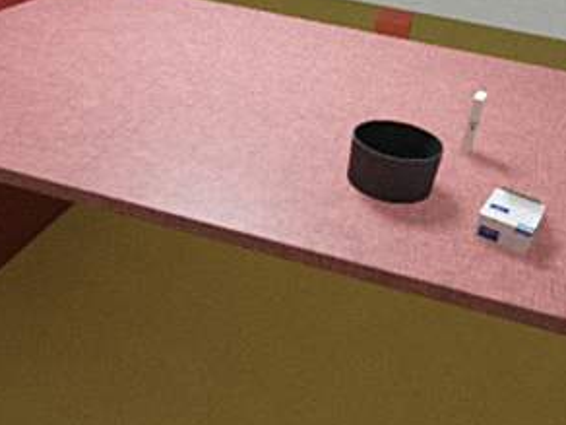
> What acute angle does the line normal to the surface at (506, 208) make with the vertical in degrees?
0
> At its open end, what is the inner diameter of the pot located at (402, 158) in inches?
6
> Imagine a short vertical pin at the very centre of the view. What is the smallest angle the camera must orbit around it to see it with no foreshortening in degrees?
32
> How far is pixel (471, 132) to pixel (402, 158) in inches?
7
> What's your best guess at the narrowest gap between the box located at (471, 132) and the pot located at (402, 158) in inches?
5
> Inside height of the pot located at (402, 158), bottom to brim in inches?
3
